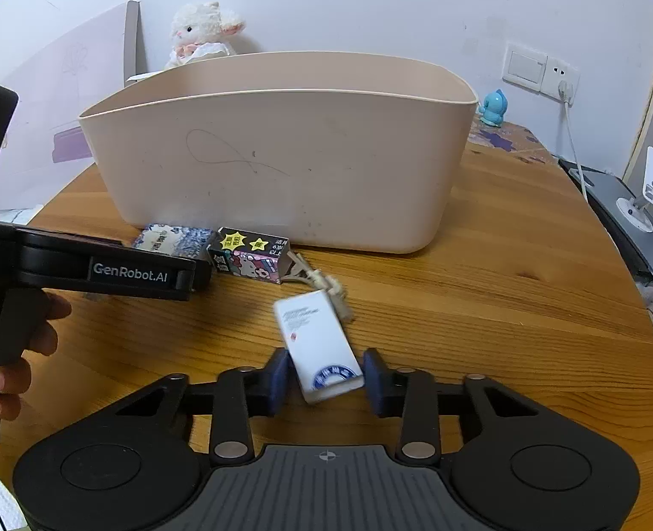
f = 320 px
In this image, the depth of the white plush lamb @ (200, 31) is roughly 16.9 in.
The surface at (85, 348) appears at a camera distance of 6.6 in.
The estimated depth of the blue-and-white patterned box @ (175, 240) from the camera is 8.2 in.
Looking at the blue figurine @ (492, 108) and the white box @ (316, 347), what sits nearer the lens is the white box.
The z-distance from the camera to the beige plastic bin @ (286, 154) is 6.5 in.
